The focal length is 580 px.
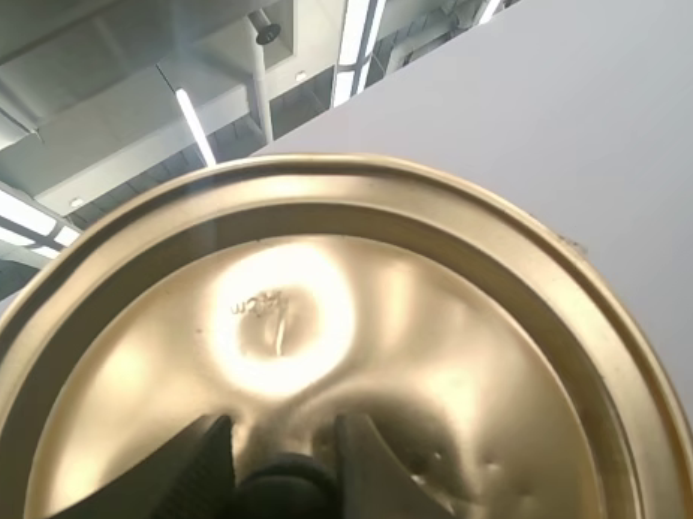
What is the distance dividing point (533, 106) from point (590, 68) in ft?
0.207

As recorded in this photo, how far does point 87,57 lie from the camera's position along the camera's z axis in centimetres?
172.8

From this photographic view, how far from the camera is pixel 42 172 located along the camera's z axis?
2154mm

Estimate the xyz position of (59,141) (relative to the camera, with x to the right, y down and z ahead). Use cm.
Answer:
(-99.5, -40.9, 202.8)

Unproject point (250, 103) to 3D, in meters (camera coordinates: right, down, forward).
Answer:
(-0.390, -0.632, 2.402)

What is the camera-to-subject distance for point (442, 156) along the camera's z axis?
459 millimetres

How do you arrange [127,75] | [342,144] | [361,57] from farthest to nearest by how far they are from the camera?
1. [361,57]
2. [127,75]
3. [342,144]

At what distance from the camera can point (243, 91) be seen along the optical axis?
229.3 centimetres

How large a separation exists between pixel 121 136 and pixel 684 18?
2.034 m

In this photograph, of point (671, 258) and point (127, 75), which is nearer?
point (671, 258)

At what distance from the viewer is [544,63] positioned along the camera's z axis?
1.589 feet

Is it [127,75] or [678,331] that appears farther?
[127,75]

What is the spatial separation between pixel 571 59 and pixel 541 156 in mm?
91

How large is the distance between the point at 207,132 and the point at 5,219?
0.859 metres

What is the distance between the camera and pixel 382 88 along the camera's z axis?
462 mm

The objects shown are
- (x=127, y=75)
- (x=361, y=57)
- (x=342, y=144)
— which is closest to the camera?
(x=342, y=144)

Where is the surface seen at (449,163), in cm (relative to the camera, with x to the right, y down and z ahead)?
(8.0, -7.4, 45.8)

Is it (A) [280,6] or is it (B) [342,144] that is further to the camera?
(A) [280,6]

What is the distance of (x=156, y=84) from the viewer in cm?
199.8

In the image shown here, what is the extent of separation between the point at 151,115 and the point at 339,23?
77.2cm

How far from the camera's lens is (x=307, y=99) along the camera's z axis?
2.607 meters

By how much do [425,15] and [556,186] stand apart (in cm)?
235.6

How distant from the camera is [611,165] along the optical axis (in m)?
0.475
